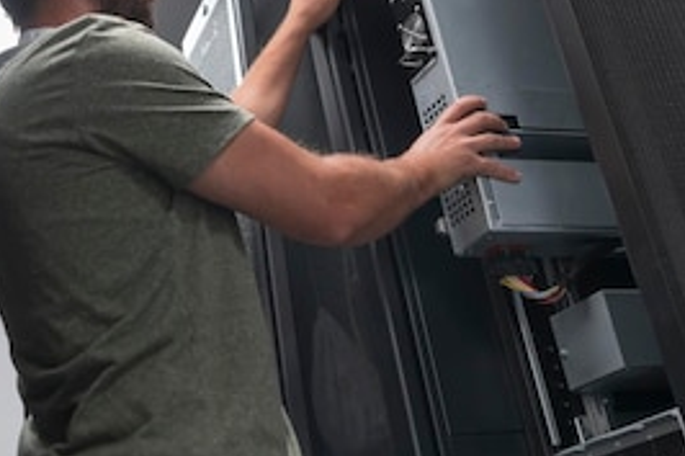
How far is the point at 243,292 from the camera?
0.93 metres

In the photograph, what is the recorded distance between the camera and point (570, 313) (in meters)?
1.29

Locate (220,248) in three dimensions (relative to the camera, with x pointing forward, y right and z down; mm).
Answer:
(936, -114, 19)

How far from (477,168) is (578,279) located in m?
0.31

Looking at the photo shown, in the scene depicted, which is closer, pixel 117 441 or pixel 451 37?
pixel 117 441

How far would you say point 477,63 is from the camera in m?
1.27

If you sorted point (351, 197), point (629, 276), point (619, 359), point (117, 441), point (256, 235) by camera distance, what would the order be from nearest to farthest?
point (117, 441)
point (351, 197)
point (619, 359)
point (629, 276)
point (256, 235)

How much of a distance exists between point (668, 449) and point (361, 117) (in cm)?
55

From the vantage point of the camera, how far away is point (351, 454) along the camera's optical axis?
1420 millimetres

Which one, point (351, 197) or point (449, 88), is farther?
point (449, 88)

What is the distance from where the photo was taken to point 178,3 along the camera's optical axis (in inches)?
127

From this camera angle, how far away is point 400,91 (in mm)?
1423

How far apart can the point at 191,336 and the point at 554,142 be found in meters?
0.60

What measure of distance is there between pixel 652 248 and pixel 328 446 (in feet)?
2.18

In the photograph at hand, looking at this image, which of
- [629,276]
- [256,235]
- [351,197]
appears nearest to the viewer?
[351,197]

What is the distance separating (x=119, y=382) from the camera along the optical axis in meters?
0.84

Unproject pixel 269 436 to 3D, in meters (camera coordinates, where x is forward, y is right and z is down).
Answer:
(0.87, -0.06, 0.17)

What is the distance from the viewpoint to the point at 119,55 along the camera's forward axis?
3.05 ft

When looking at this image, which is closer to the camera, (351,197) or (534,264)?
(351,197)

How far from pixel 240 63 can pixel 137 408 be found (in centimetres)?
100

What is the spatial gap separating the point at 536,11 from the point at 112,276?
76 cm

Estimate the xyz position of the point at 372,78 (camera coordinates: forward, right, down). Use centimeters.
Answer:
(142, 4, -21)

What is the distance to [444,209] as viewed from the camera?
1286mm
